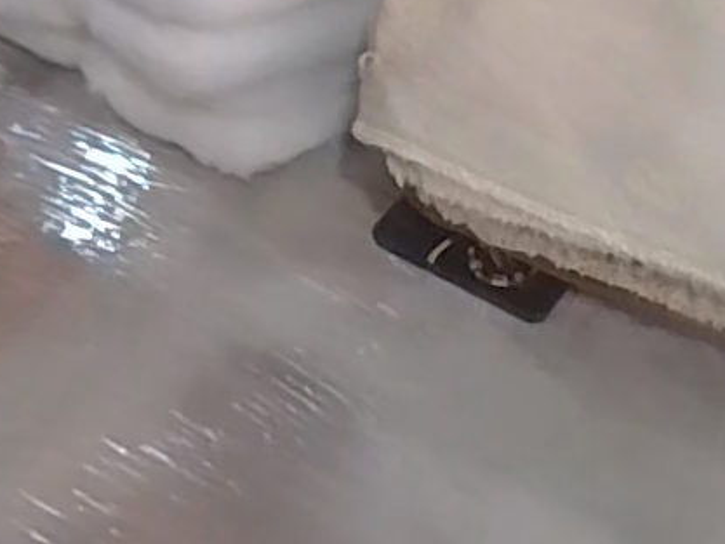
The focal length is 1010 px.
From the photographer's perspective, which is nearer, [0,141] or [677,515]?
[677,515]

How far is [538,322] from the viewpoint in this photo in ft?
2.57

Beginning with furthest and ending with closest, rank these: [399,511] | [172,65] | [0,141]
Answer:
[0,141] → [172,65] → [399,511]

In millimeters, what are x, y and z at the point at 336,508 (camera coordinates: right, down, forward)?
(-15, 158, 706)

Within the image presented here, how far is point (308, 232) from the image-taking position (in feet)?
2.81

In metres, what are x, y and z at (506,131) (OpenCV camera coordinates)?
(0.100, -0.098, 0.691)

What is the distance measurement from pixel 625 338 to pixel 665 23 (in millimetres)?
243

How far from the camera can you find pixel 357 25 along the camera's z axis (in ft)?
2.72

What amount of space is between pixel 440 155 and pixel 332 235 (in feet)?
0.61

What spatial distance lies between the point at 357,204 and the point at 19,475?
32.5cm

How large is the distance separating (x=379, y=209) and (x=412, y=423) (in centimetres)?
20.8

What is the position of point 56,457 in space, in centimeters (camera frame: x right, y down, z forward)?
(-20.8, 12.6, 74.5)

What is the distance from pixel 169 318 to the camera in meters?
0.79

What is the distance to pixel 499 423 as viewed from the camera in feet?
2.41

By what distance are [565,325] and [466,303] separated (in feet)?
0.26

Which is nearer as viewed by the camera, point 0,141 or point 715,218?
point 715,218

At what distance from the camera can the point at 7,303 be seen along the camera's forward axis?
32.90 inches

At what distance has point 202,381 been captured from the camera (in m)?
0.76

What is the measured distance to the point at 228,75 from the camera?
0.82 m

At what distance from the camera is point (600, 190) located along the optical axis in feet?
2.19

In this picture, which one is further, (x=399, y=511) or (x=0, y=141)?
(x=0, y=141)

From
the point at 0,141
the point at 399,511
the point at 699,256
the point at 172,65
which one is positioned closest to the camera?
the point at 699,256

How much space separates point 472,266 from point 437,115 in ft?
0.53
